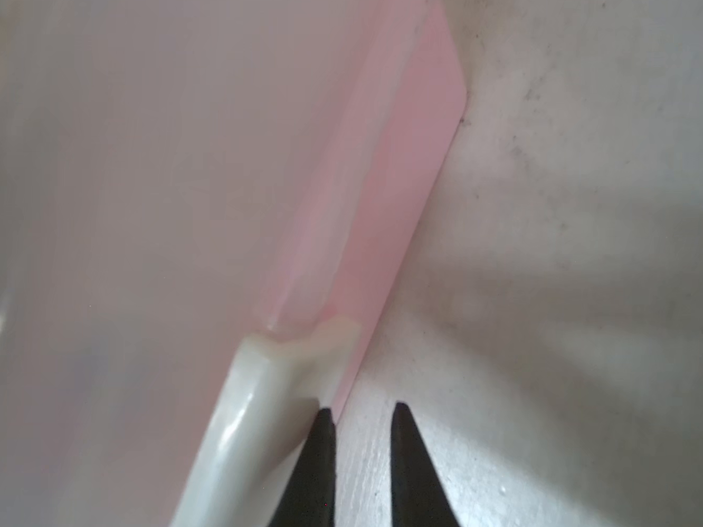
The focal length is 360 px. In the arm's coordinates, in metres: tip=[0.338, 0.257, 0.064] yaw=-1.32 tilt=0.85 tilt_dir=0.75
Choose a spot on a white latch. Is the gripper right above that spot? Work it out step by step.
White latch: at (244, 409)
Spot straight below the gripper: (414, 398)
Offset right in the picture ≈ -0.006 m
Offset up in the picture ≈ 0.010 m (as if seen from straight overhead; perspective puts the point's pixel below the landing spot)
Picture right, in the arm's axes = (cos(yaw), sin(yaw)) = (cos(-1.32), sin(-1.32)) = (0.248, -0.969)
Picture up, in the arm's axes = (-sin(yaw), cos(yaw)) = (0.969, 0.248)
Move = offset right · picture right + offset up · picture up = -0.006 · (0.248, -0.969) + 0.010 · (0.969, 0.248) = (0.008, 0.008) m
Goal = tip + move = (0.338, 0.257) + (0.008, 0.008) = (0.346, 0.265) m
Distance to move = √(0.008² + 0.008²) = 0.011 m
Lined up (within 0.02 m)? 0.011 < 0.02, so yes
